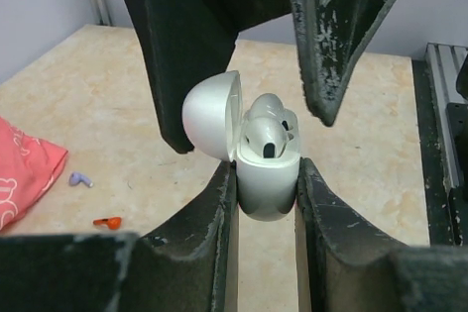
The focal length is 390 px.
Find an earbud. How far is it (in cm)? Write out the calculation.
Position in the image: (266, 135)
Edge pixels: (245, 136), (288, 136)
Apparent size = 288 - 245 = 43 px
Physical size ~ 1.4 cm
Depth = focal length * physical size / apparent size = 390 * 1.4 / 43 = 12.7 cm
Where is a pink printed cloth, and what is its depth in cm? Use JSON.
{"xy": [1, 169], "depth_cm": 42.7}
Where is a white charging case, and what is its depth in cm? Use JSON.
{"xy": [215, 122], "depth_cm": 11.4}
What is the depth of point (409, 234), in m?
0.43
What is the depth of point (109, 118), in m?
0.59
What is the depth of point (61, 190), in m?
0.48
